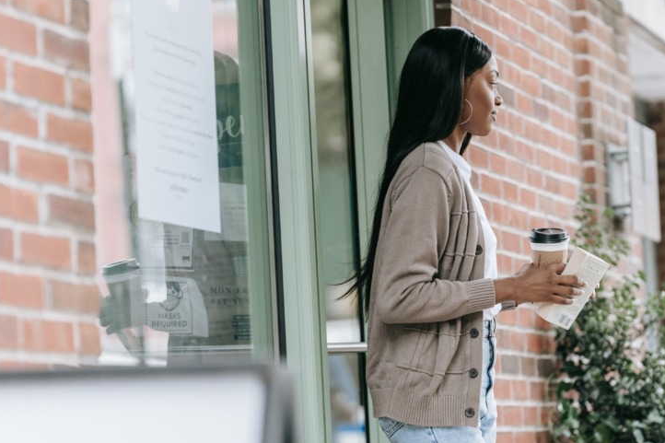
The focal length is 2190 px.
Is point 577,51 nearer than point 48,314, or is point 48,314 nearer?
point 48,314

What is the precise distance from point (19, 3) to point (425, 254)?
1202 mm

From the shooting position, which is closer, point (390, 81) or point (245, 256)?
point (245, 256)

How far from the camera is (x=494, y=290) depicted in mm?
4826

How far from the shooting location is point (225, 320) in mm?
5320

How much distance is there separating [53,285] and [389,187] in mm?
1307

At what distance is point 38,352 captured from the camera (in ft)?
12.6

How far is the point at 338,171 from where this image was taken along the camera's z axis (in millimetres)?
7017

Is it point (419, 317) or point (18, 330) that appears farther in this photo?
point (419, 317)

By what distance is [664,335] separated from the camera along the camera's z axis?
9205mm

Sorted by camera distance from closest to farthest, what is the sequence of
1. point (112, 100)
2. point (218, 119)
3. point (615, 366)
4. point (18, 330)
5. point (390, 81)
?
point (18, 330)
point (112, 100)
point (218, 119)
point (390, 81)
point (615, 366)

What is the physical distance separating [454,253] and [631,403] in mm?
3499

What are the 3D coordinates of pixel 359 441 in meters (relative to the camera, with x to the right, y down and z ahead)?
(0.09, 0.70, 6.94)

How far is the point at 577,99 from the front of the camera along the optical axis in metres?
9.34

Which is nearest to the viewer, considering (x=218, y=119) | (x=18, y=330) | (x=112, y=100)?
(x=18, y=330)

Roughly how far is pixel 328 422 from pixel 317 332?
0.84 ft

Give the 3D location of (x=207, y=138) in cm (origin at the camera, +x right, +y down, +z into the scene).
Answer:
(-30, -20, 523)

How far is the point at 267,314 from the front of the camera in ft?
18.7

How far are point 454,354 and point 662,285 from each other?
15.9 feet

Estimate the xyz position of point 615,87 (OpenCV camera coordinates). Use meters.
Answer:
(1.29, -0.61, 9.93)

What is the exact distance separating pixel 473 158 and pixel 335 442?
1108mm

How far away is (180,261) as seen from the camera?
4.94 meters

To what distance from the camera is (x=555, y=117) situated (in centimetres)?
887
